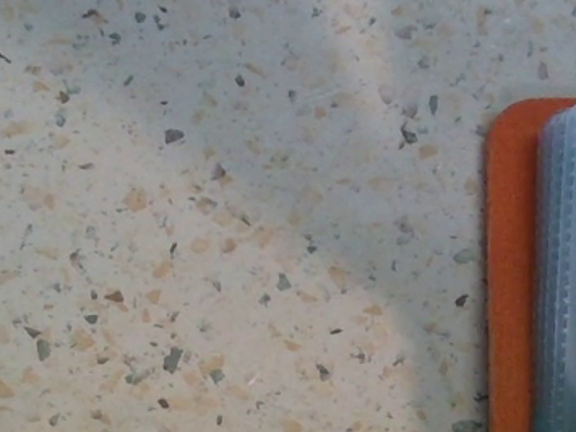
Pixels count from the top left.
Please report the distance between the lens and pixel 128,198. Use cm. 10.0 centimeters
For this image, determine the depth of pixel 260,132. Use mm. 102 millimeters
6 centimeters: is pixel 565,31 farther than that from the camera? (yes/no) yes
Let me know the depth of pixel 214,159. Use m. 0.101 meters
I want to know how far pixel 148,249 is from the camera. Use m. 0.099 meters
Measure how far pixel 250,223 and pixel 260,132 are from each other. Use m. 0.015 meters
